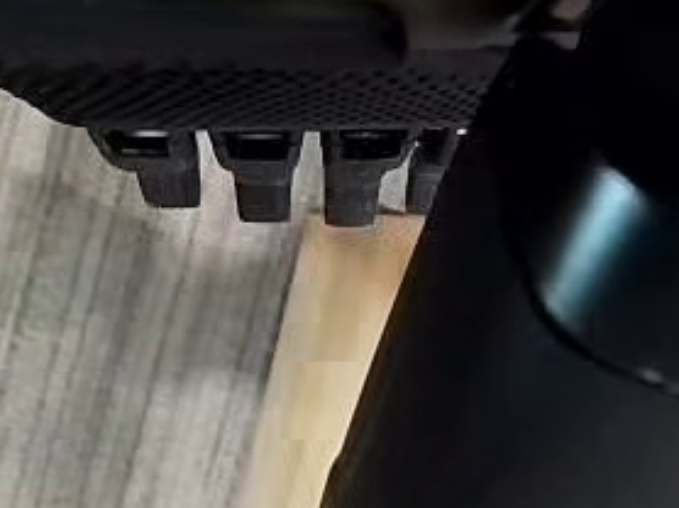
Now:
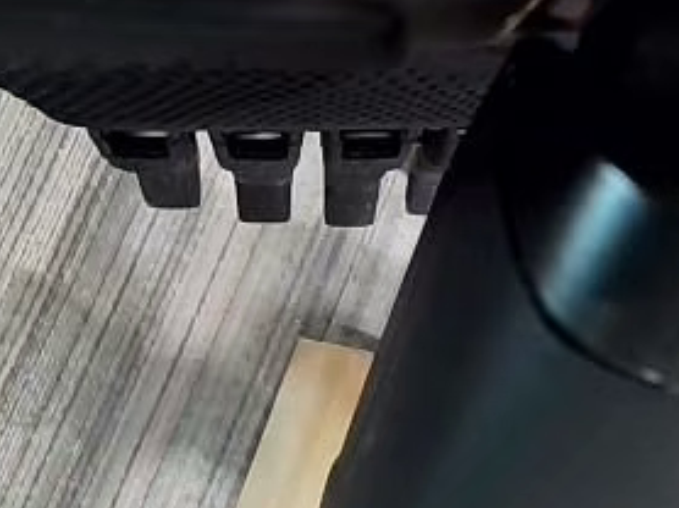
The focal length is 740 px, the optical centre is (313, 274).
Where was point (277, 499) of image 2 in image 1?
[308, 374]
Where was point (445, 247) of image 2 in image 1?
on the gripper
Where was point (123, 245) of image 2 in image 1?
hidden
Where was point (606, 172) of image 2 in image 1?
on the gripper
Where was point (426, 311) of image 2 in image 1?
on the gripper
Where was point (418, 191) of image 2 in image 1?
on the gripper
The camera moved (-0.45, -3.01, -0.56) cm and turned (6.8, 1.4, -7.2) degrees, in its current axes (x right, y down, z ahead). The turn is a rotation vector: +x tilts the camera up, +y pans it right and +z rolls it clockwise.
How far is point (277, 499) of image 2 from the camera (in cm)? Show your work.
Match in image 1: (308, 374)
Lens distortion: small
Corrected for the turn = (308, 374) rotated by (-6.8, -1.4, 7.2) degrees = (271, 463)
Disparity in y = 463 - 499 = -36 px
Pixels from centre = 463 - 274 = 189 px
Depth = (focal length * move down - pixels from centre * move ahead) / disparity = (740 * (-3.01) - 189 * (-0.56)) / (-36) = (-2227.4 - (-105.84)) / (-36) = -2121.56 / (-36) = 58.9 cm
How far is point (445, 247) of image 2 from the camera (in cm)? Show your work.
Match in image 1: it moves with the camera, so can't triangulate
Depth ≈ 8.0 cm
